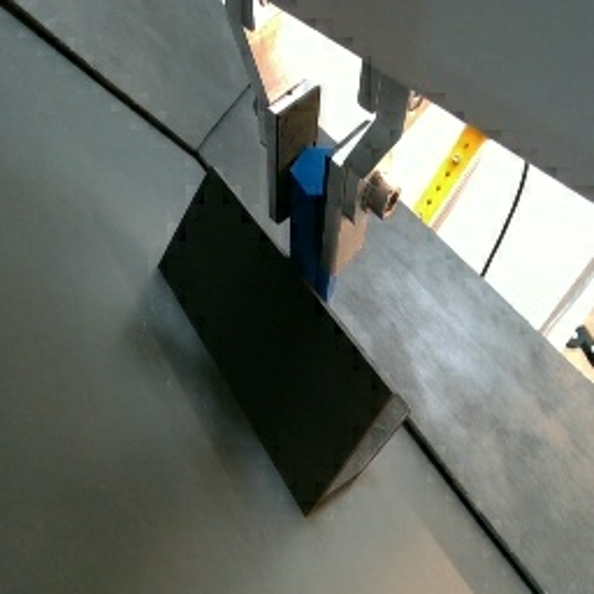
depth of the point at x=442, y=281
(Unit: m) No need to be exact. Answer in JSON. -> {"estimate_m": 0.44}
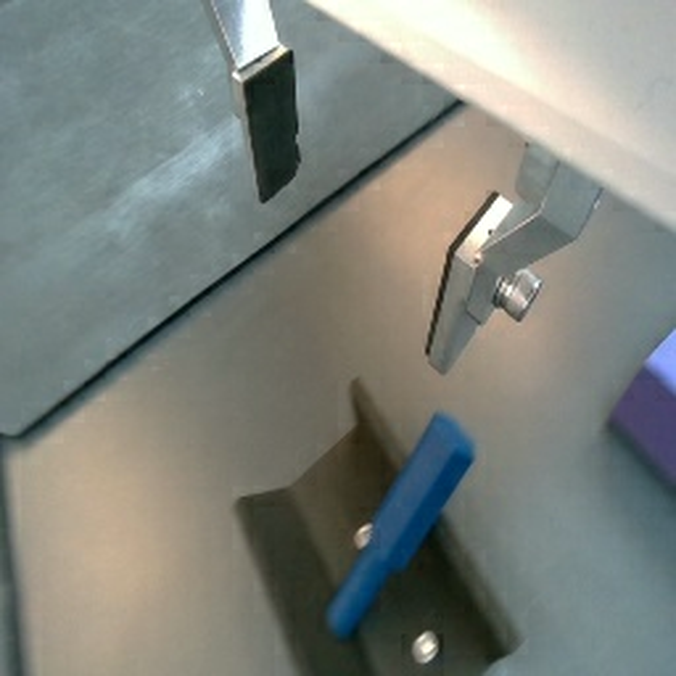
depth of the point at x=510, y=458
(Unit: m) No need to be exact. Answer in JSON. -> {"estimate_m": 0.25}
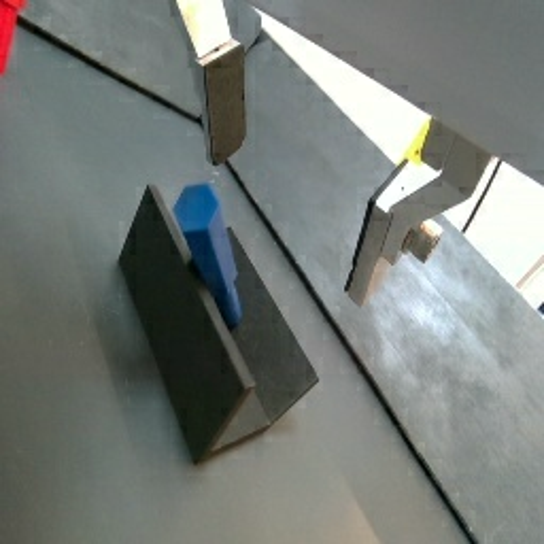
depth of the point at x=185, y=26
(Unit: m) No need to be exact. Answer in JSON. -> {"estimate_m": 0.13}
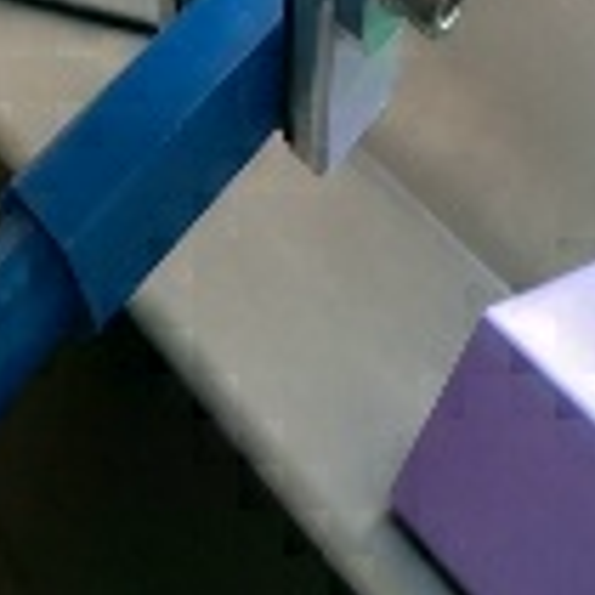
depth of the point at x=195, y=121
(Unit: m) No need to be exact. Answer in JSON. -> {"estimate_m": 0.13}
